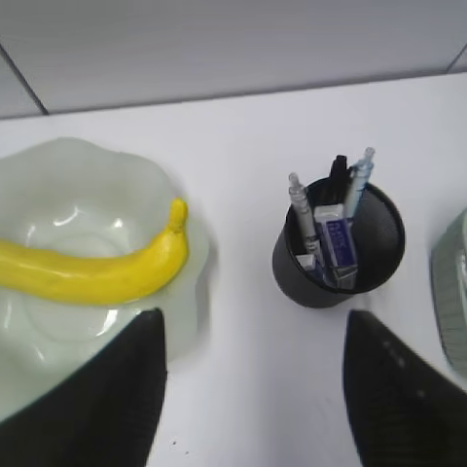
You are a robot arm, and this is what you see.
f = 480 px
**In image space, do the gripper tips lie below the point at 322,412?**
No.

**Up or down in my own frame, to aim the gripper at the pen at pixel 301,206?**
Down.

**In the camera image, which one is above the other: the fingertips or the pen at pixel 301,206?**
The pen at pixel 301,206.

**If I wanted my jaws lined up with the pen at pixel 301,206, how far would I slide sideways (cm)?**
Right 3.5 cm.

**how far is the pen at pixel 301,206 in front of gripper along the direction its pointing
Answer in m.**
0.211 m.

